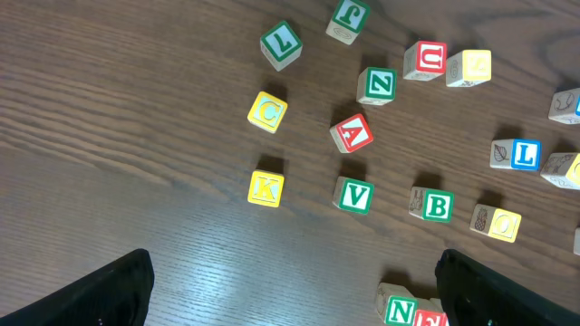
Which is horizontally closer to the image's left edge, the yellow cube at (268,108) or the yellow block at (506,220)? The yellow cube.
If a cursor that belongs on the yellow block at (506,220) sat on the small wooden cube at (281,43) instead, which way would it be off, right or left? Left.
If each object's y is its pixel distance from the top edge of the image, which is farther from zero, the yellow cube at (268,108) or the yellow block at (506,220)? The yellow block.
